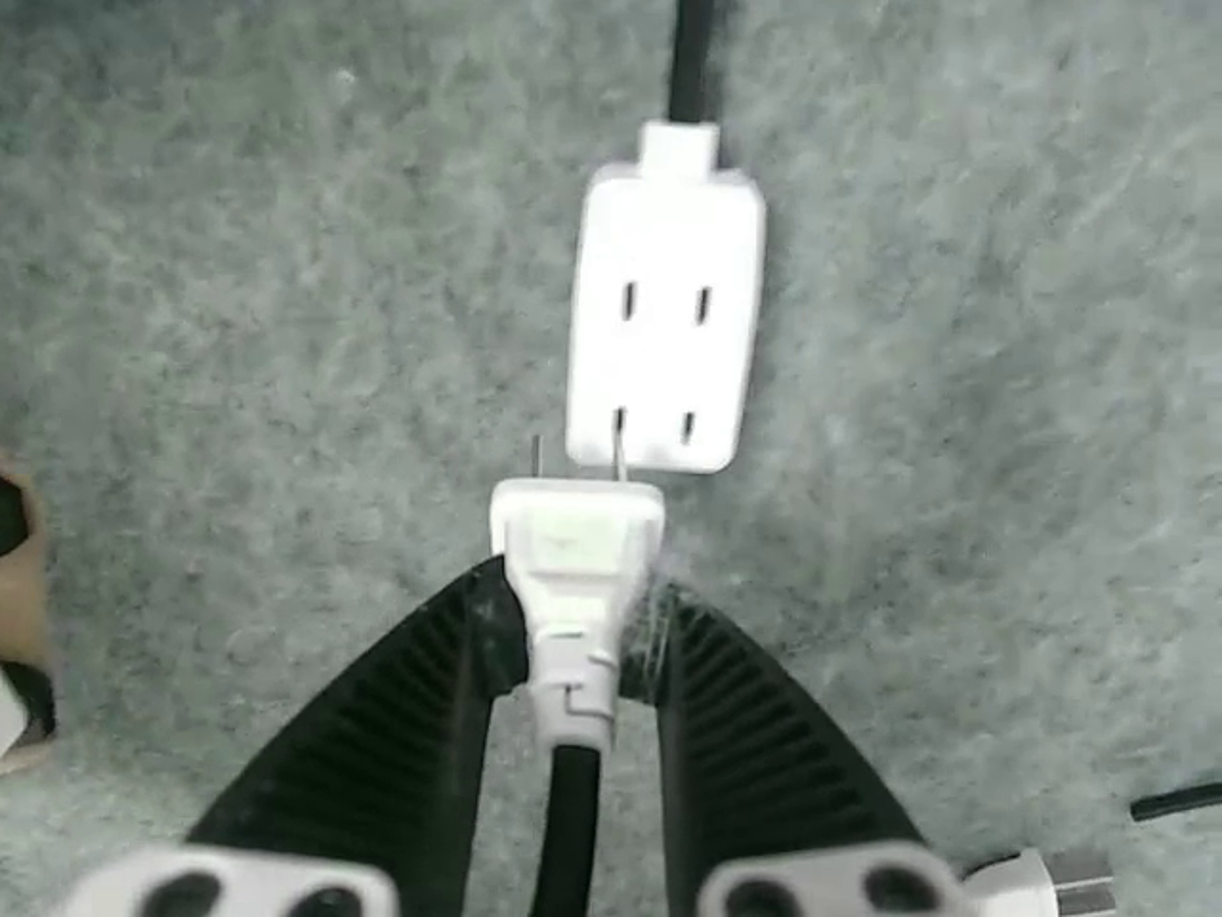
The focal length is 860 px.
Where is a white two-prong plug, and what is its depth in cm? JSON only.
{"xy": [579, 553], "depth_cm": 12.3}
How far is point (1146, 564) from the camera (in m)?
0.217
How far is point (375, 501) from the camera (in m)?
0.191
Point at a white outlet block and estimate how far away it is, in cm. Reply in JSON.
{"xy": [667, 339], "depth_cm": 15.6}
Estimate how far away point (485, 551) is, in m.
0.200
